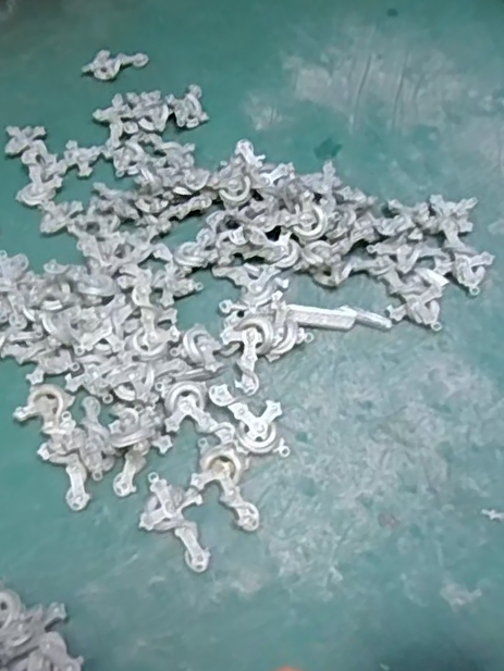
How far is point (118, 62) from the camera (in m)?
0.53
